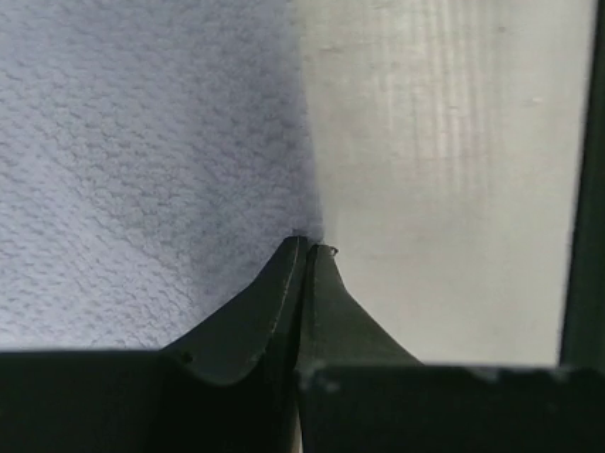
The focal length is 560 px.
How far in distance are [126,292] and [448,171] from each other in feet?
0.363

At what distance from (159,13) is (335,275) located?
8.8cm

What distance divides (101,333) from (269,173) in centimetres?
7.9

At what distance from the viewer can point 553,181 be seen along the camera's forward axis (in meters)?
0.181

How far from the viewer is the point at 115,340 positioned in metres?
0.191

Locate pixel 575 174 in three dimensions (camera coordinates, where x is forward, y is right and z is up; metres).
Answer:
(0.180, 0.091, 0.017)

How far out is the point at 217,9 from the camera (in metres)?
0.149

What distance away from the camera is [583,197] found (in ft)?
0.603

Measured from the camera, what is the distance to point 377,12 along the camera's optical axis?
156mm

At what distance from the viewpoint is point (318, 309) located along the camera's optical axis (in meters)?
0.096

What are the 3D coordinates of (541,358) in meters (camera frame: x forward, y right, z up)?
(0.213, 0.092, -0.051)

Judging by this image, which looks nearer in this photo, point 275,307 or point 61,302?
point 275,307

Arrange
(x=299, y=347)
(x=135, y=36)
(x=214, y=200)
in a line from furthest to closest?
(x=214, y=200), (x=135, y=36), (x=299, y=347)

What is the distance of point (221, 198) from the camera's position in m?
0.171

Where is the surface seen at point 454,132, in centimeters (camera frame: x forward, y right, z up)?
(17.2, 4.8, 3.0)

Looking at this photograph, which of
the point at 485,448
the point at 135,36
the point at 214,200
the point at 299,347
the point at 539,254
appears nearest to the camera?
the point at 485,448

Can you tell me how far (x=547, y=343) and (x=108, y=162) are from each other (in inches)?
6.66

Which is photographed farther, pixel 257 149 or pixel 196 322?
pixel 196 322

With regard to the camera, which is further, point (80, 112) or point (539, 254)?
point (539, 254)

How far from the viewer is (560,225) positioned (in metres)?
0.188

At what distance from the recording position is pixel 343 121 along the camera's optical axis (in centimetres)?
17.0

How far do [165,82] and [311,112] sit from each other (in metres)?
0.043

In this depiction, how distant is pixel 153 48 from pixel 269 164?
0.047 m
